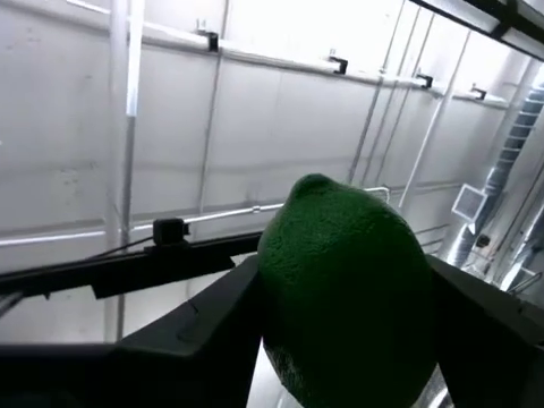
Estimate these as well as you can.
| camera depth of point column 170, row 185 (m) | 2.11 |
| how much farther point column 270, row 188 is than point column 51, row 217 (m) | 0.76 |
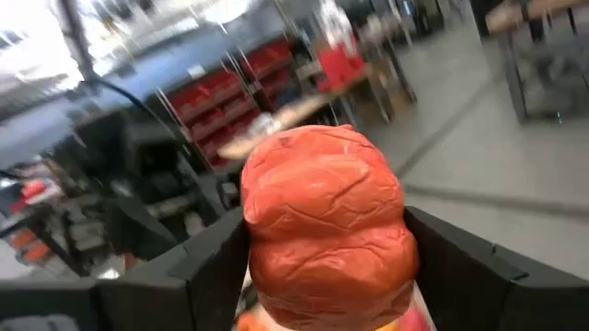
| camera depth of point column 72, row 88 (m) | 4.13 |
